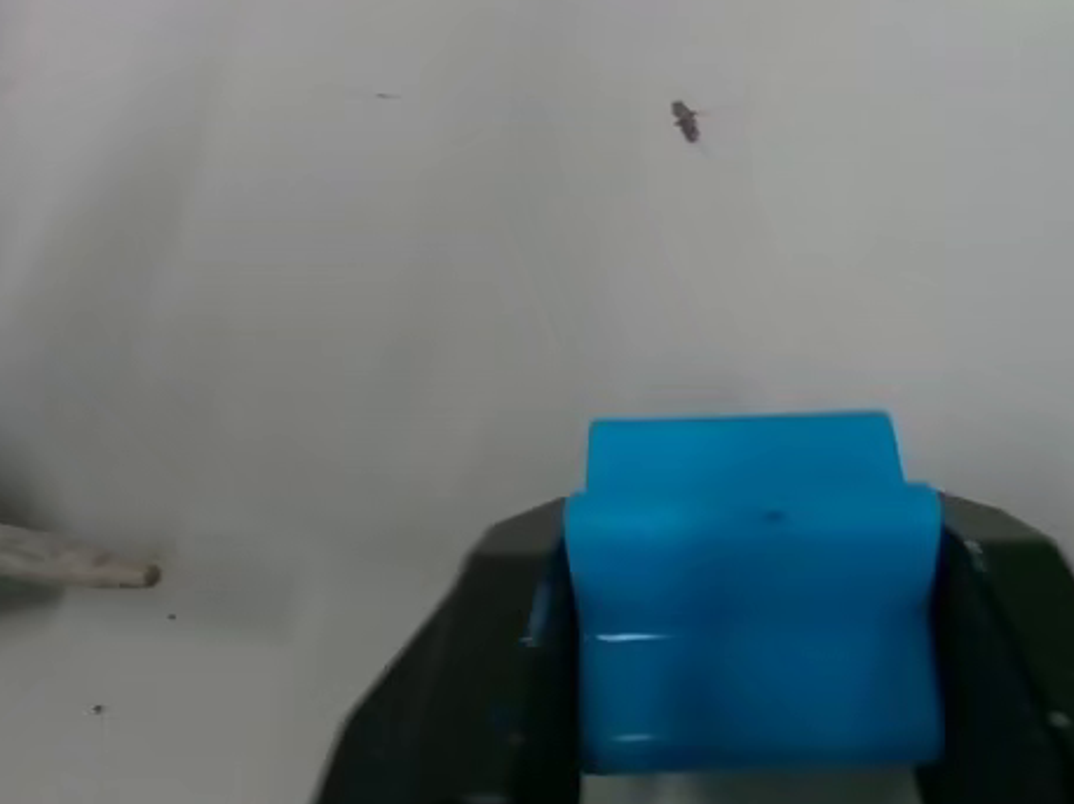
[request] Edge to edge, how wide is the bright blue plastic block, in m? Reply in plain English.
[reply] The bright blue plastic block: about 0.030 meters.
